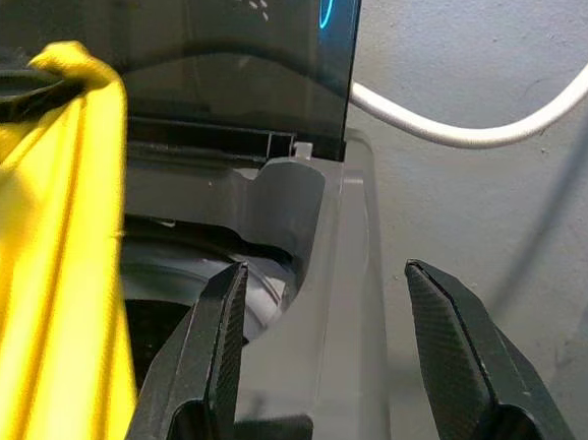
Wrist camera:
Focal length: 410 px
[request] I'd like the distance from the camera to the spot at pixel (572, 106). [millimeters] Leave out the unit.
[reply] 368
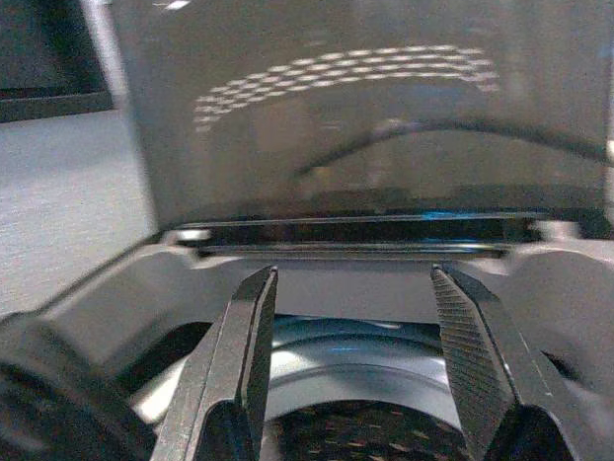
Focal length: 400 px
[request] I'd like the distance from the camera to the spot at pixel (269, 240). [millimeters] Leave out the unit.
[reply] 399
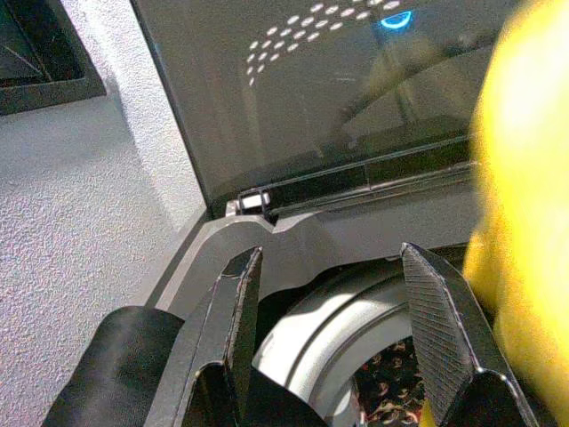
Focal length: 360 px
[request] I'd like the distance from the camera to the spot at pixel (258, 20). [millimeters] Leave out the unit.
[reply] 306
